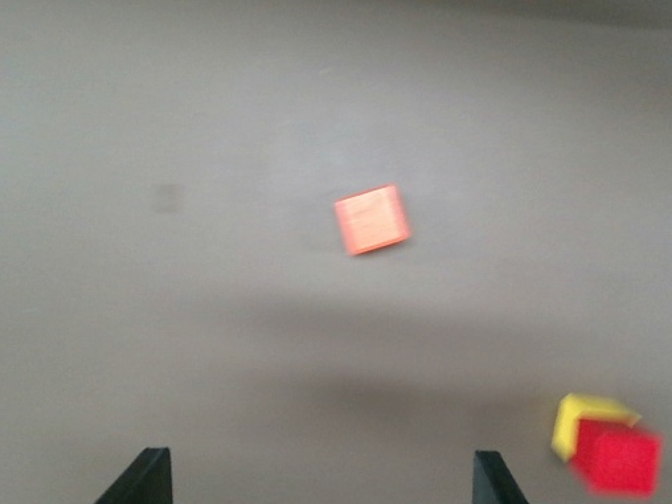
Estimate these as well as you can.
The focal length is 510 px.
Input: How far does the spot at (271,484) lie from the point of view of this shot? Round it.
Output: Roughly 0.51 meters.
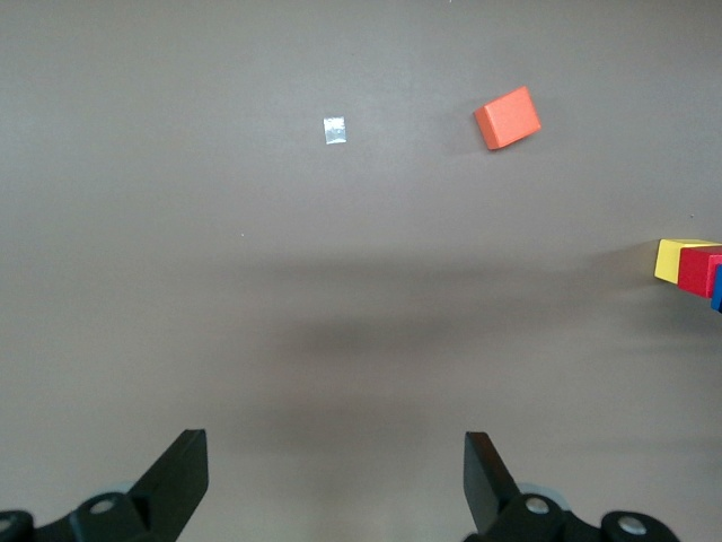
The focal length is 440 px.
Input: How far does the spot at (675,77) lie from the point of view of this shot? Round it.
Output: Roughly 0.51 meters.
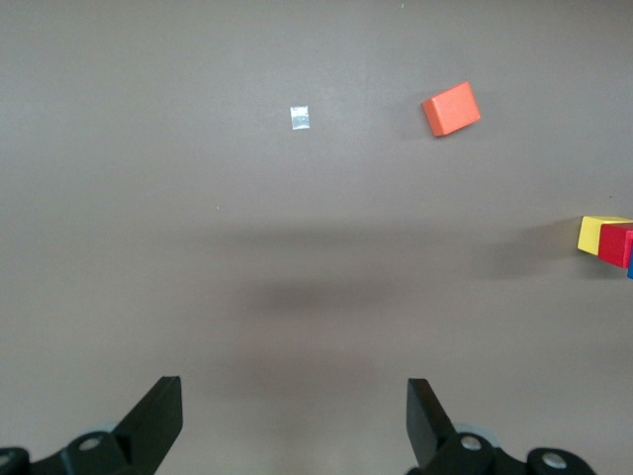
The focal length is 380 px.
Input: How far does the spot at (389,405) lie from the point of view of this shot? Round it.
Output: Roughly 0.62 meters.
